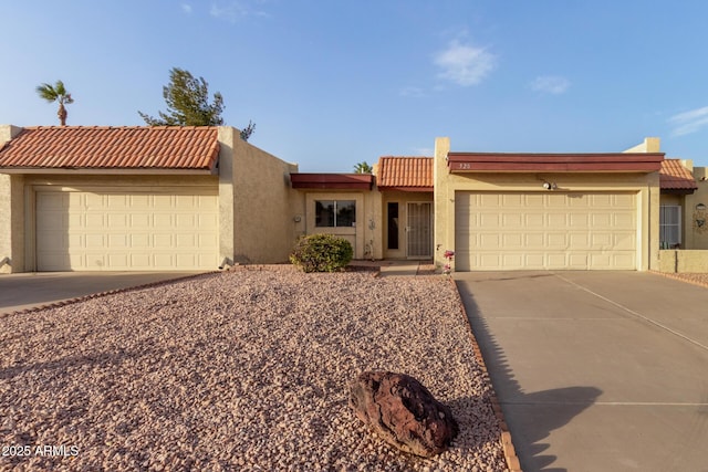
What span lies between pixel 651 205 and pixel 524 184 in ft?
11.9

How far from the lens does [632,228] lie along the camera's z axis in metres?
11.3

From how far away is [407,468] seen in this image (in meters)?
2.57

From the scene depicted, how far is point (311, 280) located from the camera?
8.76 metres

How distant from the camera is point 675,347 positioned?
16.0ft

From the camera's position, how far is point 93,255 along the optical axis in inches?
472

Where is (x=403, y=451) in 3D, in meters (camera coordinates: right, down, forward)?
(0.35, 1.52, 2.69)

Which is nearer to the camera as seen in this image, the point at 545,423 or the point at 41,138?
the point at 545,423

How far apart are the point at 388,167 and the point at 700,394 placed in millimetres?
12916

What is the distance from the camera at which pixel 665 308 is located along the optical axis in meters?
6.76

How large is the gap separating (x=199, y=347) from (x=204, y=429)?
179 centimetres

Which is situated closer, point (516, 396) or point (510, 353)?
point (516, 396)

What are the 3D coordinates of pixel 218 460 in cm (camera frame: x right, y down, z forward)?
(-89, 148, 252)

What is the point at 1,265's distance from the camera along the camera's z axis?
11516 millimetres

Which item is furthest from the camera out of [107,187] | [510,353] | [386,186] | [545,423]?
[386,186]

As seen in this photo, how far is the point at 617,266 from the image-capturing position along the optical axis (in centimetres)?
1136

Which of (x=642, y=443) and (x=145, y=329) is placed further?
(x=145, y=329)

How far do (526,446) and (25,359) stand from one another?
5.06 m

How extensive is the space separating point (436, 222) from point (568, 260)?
13.4ft

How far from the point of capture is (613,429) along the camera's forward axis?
3.08 meters

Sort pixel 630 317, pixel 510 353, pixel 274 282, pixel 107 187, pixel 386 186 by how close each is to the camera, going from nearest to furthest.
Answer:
pixel 510 353, pixel 630 317, pixel 274 282, pixel 107 187, pixel 386 186

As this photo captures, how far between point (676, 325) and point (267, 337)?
19.9 ft

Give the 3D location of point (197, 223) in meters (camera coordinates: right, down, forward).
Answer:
(-4.91, -0.38, 11.99)
